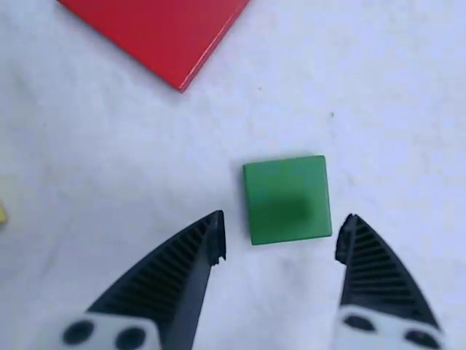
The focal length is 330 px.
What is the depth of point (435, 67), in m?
0.141
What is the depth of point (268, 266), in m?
0.151
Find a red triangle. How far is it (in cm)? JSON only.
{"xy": [156, 30], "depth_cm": 13.5}
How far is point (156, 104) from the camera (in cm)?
14.3
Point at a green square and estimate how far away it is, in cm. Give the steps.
Location: (285, 199)
Edges: (282, 159), (292, 241)
Span in the image = sqrt((292 - 282)^2 + (241 - 159)^2) = 83 px
Real span ≈ 3.6 cm
Depth = focal length * real span / span in the image = 330 * 3.6 / 83 = 14.3 cm
